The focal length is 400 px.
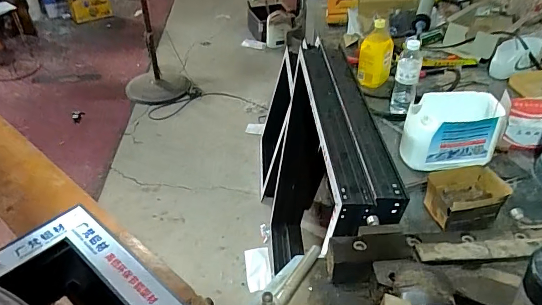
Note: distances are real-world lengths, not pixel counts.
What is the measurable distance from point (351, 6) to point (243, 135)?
1.148 metres

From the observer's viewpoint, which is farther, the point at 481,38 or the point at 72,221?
the point at 481,38

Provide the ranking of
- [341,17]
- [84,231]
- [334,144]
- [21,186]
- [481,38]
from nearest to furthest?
[84,231] → [21,186] → [334,144] → [481,38] → [341,17]

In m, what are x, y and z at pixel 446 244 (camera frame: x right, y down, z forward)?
(0.242, 0.127, 0.556)

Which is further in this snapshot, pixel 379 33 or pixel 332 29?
pixel 332 29

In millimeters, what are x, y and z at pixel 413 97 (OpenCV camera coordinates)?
(410, -158, 1168)

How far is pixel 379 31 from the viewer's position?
126.7cm

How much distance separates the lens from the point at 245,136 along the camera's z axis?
101.44 inches

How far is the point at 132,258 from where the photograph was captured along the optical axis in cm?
51.0

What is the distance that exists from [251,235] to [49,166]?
4.078 feet

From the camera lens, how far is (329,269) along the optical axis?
0.566 meters

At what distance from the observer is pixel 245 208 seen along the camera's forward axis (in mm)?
2037

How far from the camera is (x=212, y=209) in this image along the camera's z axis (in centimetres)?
204.3

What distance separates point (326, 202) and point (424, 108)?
1.134 meters

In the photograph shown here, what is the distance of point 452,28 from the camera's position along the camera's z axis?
140.3 cm

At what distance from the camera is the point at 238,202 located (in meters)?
2.064

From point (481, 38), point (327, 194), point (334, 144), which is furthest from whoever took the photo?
point (327, 194)

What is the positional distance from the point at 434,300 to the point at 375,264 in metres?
0.096

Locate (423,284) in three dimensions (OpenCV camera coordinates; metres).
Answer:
(0.178, 0.155, 0.474)

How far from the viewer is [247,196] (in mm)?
2108

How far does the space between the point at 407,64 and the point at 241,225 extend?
116.6 cm

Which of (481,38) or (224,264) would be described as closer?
(481,38)

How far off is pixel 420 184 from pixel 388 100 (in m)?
0.372
